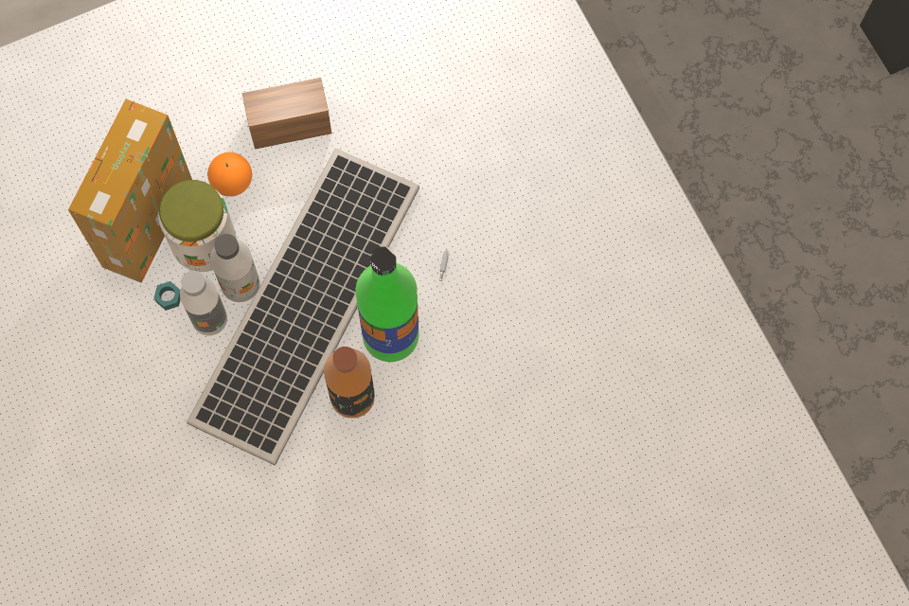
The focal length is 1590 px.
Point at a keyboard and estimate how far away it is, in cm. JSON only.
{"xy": [302, 308], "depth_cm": 213.4}
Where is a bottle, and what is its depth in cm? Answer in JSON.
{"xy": [349, 383], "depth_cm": 197.0}
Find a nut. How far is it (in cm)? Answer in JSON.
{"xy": [164, 289], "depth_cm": 214.8}
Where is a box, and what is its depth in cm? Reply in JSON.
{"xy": [129, 189], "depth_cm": 197.3}
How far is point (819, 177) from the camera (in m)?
2.939
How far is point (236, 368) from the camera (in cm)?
210.9
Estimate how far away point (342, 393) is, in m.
1.987
